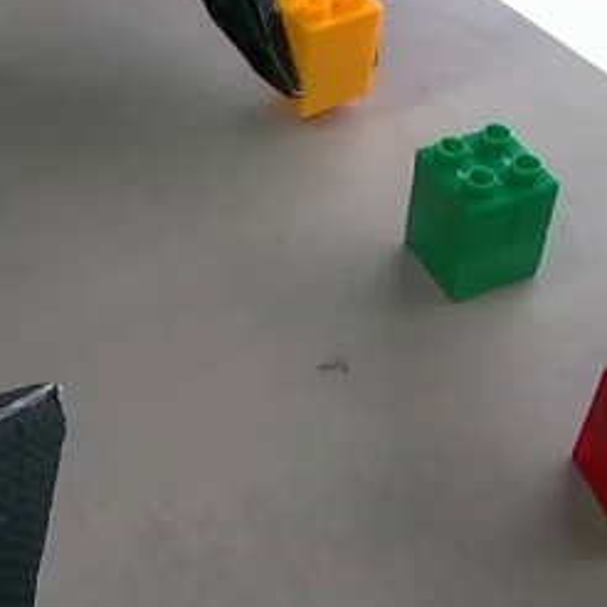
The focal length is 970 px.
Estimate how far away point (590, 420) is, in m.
0.242
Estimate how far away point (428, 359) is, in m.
0.278
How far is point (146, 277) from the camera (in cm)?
29.8
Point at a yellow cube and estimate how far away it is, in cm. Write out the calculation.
Pixel: (331, 18)
Opposite edges: (288, 41), (379, 29)
Apparent size = sqrt((379 - 288)**2 + (41 - 29)**2) = 92 px
Physical size ~ 3.2 cm
Distance from the camera = focal length * physical size / apparent size = 970 * 3.2 / 92 = 33.7 cm
